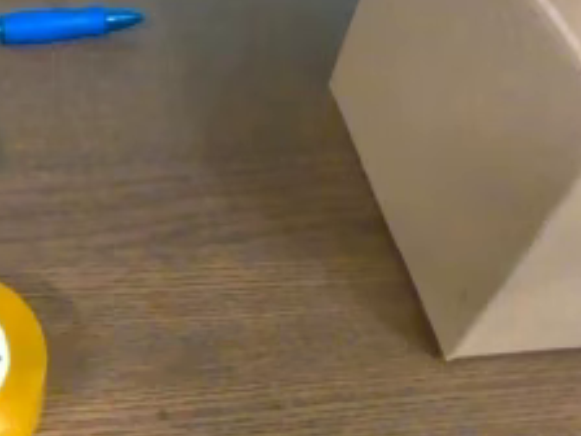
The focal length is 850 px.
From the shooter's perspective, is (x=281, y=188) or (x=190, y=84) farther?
(x=190, y=84)

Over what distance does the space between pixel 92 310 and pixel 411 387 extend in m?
0.10

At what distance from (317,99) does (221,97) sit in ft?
0.13

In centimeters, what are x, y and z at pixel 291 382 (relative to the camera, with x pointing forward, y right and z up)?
(25.3, 0.0, -5.0)

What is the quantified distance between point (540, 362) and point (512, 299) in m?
0.04

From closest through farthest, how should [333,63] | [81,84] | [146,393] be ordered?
[146,393] → [81,84] → [333,63]

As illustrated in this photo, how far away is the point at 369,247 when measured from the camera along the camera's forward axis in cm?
29.7

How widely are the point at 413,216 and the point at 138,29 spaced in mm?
141

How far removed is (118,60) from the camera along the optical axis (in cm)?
33.0

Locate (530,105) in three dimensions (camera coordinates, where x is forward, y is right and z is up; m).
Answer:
(0.227, 0.061, 0.029)

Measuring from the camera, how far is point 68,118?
0.993ft

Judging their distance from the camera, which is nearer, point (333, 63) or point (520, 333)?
point (520, 333)

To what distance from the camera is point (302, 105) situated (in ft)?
1.11

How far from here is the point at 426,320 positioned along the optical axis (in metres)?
0.28

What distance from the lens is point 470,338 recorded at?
0.26 metres

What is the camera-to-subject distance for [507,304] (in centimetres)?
25.2

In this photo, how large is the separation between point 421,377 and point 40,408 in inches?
4.62

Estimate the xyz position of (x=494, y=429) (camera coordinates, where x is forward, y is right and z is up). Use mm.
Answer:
(260, 61, -64)

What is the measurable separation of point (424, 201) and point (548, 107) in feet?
0.22

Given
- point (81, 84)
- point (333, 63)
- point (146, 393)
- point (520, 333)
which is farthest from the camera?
point (333, 63)

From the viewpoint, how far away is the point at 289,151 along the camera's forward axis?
31.9cm

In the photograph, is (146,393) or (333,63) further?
(333,63)

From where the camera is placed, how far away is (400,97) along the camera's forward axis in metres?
0.29
